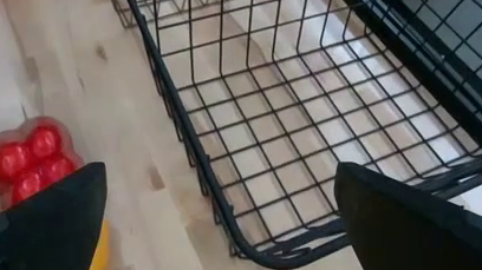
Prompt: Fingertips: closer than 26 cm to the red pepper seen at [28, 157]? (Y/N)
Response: Y

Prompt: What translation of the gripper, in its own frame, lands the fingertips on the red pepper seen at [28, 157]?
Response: 11.2 cm to the left, 4.9 cm down and 11.5 cm forward

